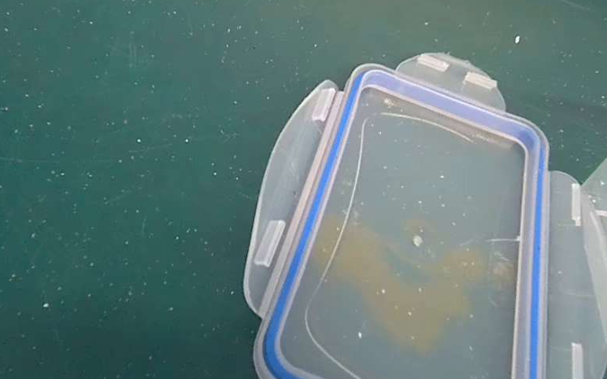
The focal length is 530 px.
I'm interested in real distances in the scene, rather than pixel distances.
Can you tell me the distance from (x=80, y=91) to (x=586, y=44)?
24.3cm

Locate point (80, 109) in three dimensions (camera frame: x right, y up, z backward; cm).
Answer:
(-8.7, 2.9, -19.8)

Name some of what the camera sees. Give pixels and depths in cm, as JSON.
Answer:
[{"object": "small lid", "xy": [411, 268], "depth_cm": 19.0}]

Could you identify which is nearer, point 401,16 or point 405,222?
point 405,222

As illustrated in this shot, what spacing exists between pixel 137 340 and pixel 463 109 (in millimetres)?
153

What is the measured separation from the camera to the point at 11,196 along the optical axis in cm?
17.8

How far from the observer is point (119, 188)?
0.186 metres

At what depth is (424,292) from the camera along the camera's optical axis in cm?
18.6

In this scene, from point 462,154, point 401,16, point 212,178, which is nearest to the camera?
point 212,178

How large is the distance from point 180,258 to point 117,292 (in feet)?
0.072

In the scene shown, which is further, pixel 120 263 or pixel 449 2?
pixel 449 2

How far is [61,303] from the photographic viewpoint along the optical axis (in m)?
0.165

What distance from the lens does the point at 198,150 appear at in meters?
0.199

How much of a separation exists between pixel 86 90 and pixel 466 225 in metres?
0.154

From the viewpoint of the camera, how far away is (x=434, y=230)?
0.198 metres

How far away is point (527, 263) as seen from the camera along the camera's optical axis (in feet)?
0.645

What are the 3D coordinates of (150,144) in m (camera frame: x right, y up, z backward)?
(-0.058, 0.016, -0.197)

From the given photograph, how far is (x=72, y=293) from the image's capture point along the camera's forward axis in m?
0.167
